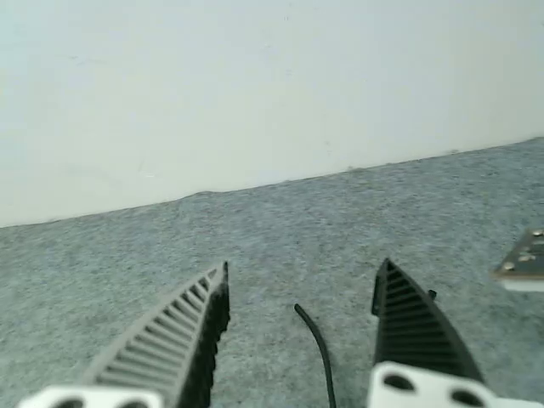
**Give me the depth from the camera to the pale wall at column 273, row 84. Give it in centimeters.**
Somewhere near 41.2 cm.

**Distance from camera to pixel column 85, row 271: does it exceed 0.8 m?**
no

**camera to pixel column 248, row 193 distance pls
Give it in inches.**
About 17.9 in from the camera.

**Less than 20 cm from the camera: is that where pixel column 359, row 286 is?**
no

